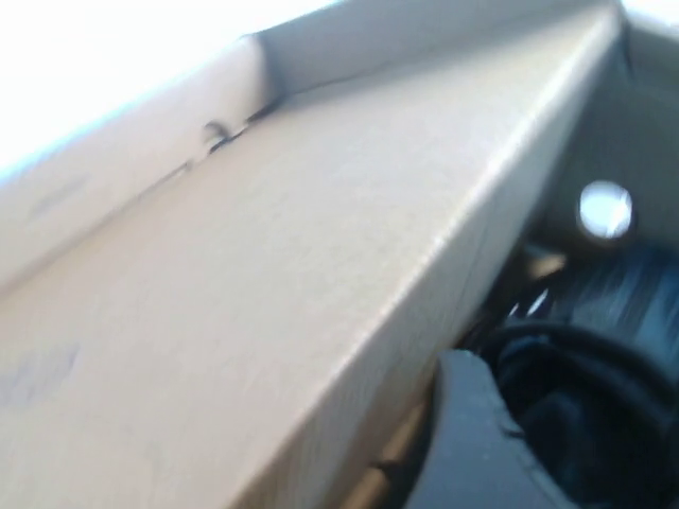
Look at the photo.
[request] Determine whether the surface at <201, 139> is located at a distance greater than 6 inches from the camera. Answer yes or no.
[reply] Yes
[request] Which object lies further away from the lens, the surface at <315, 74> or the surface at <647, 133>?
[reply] The surface at <315, 74>.
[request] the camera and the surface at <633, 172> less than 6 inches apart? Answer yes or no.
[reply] No
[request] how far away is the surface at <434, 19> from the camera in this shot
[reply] Its depth is about 12.9 inches.
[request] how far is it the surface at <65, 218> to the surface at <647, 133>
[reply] It's about 10.3 inches.
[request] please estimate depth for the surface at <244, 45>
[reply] Roughly 14.9 inches.
